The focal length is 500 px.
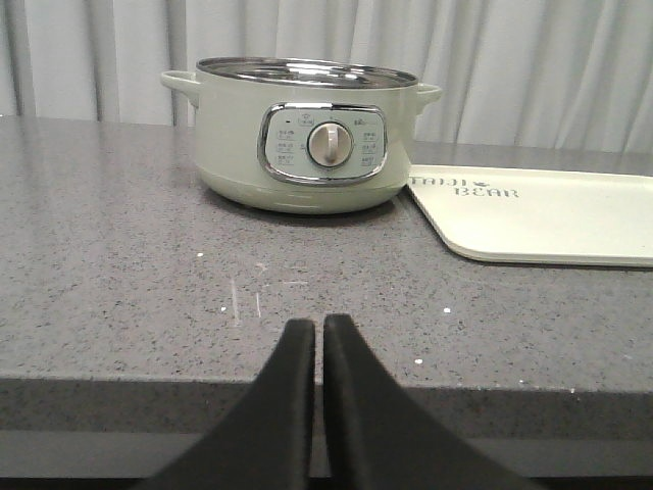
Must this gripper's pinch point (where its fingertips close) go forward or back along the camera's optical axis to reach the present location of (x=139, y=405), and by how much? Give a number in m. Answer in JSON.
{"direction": "forward", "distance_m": 0.166}

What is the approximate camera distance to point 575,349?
0.335 metres

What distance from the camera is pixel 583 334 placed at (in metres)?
0.352

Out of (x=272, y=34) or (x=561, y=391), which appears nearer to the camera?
(x=561, y=391)

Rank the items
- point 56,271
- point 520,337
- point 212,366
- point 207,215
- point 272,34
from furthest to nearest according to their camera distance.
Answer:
point 272,34
point 207,215
point 56,271
point 520,337
point 212,366

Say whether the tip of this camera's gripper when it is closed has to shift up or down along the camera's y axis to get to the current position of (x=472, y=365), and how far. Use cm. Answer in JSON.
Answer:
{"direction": "down", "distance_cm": 5.8}

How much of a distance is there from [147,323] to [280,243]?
153mm

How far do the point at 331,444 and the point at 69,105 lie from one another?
2.919 feet

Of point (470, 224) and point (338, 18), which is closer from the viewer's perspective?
point (470, 224)

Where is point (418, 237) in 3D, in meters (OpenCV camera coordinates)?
(0.099, 0.014, 0.486)

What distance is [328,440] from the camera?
0.360 feet

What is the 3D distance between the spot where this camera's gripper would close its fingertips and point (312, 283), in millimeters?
271

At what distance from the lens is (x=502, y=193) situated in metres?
0.623

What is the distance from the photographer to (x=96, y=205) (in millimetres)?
509

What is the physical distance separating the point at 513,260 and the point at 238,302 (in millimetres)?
242

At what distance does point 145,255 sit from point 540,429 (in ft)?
1.021

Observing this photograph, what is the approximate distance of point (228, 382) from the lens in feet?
0.934

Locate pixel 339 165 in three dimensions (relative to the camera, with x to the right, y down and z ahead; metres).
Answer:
(0.021, -0.052, 0.460)

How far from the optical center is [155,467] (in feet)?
1.015

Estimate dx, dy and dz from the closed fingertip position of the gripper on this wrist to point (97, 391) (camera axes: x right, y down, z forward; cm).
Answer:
(-12.2, 6.4, 16.1)

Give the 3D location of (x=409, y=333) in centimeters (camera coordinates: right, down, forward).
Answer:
(6.3, 7.4, 33.8)

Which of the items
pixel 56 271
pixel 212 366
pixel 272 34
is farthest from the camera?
pixel 272 34

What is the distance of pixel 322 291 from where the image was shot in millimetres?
380

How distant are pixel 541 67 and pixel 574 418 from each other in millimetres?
723

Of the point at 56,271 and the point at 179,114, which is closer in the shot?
the point at 56,271

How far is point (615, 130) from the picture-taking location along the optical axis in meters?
0.921

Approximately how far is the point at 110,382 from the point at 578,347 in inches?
11.53
